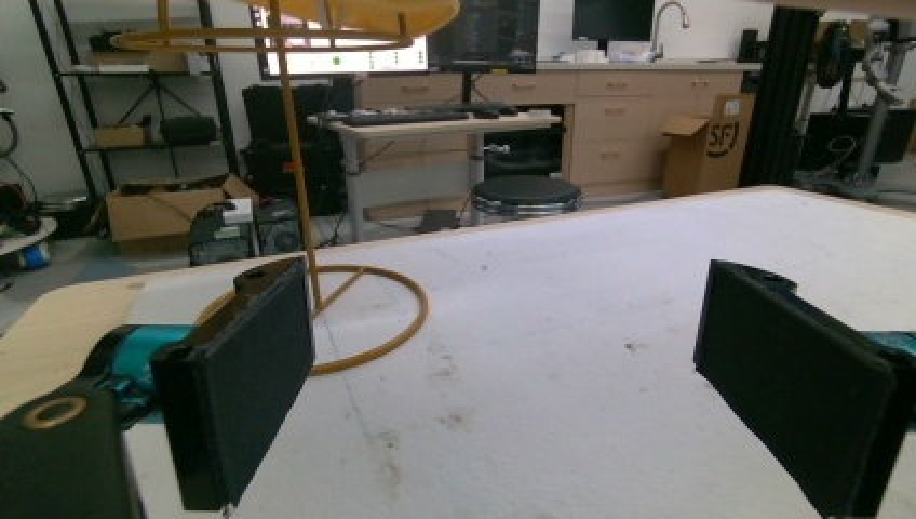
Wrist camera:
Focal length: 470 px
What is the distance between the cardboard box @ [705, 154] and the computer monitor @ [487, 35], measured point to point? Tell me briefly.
The distance separating the cardboard box @ [705, 154] and the computer monitor @ [487, 35] is roughly 160.5 cm.
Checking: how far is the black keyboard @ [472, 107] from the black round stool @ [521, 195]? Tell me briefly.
The distance of the black keyboard @ [472, 107] from the black round stool @ [521, 195] is about 75.3 cm.
